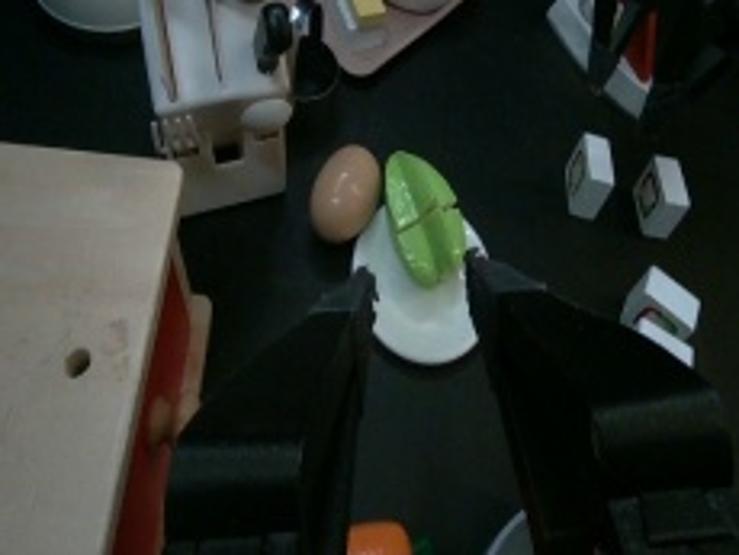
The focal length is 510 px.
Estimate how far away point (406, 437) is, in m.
0.302
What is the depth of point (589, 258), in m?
0.394
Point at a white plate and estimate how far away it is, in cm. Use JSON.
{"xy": [422, 322], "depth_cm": 33.3}
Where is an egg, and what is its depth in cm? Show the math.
Position in the image: (345, 190)
Edges: (315, 179), (373, 208)
Apparent span = sqrt((373 - 315)**2 + (208 - 179)**2) = 65 px
Actual span ~ 4.1 cm
Depth = focal length * actual span / apparent span = 510 * 4.1 / 65 = 32.2 cm
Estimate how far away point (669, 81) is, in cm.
27.2
